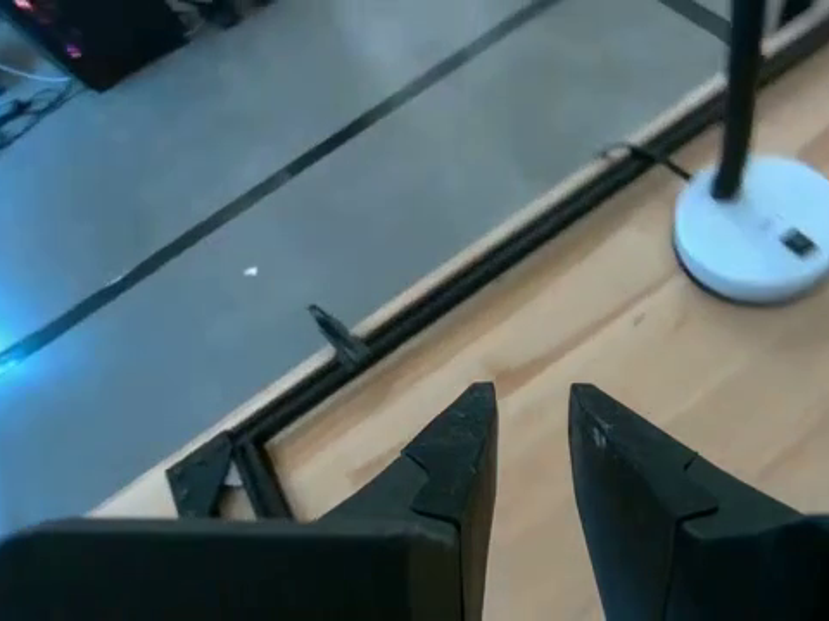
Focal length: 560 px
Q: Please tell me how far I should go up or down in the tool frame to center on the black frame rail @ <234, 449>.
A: The TCP, moving up or down in the end effector's frame to center on the black frame rail @ <234, 449>, needs to go 20.7 centimetres down.
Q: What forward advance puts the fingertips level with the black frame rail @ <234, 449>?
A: The remaining forward travel before the fingers are even with the black frame rail @ <234, 449> is 29.9 centimetres.
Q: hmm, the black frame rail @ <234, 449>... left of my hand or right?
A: In this image, the black frame rail @ <234, 449> sits on the gripper's left.
